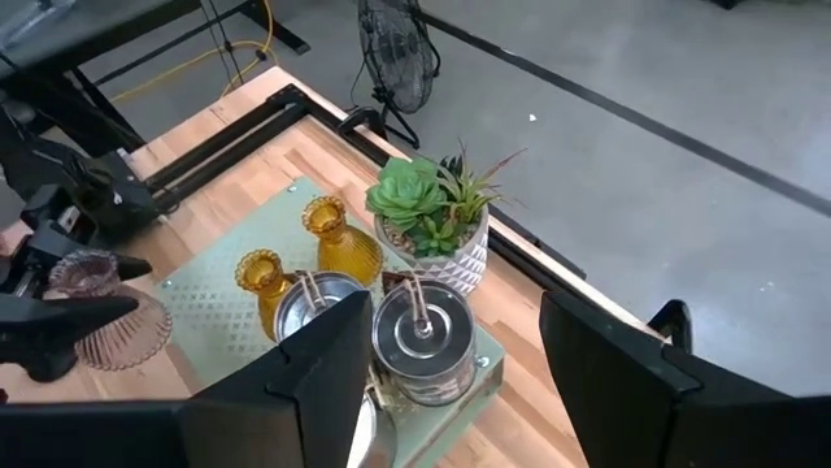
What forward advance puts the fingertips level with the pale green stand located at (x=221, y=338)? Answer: 0.255 meters.
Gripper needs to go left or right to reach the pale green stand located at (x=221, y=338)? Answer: Left.
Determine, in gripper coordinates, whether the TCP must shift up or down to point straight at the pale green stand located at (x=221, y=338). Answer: Down.
